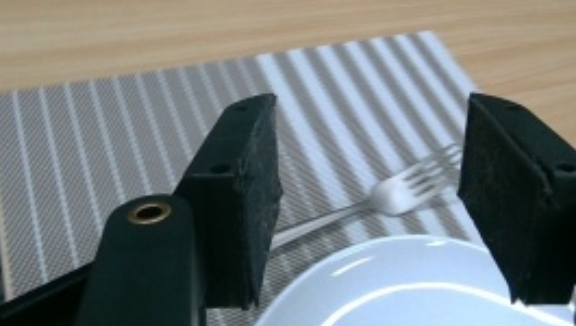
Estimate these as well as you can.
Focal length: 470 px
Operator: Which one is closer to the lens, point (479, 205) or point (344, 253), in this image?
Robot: Point (479, 205).
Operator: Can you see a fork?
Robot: Yes.
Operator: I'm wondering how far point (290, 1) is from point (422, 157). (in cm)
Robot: 16.3 cm.
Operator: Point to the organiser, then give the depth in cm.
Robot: Can't see any organiser.
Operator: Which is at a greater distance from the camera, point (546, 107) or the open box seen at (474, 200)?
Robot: Not in view.
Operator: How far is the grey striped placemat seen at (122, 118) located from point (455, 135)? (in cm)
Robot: 20.7 cm.
